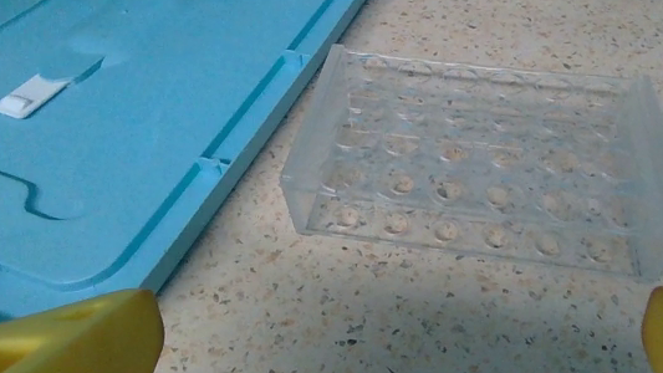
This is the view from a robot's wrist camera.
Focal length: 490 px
- Could you work out how far sideways the hand needs to shift to line up with the white side latch at pixel <36, 91>?
A: left: 175 mm
B: right: 175 mm
- A
- What distance along the pointing axis separates the jaws from the white side latch at pixel <36, 91>?
A: 439 mm
B: 214 mm
C: 307 mm
D: 150 mm
- D
